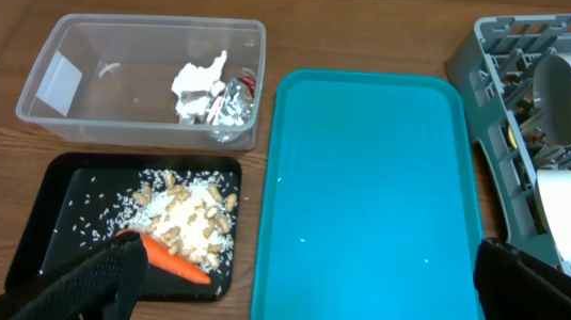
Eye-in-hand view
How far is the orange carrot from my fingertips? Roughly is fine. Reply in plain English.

It measures 41 cm.

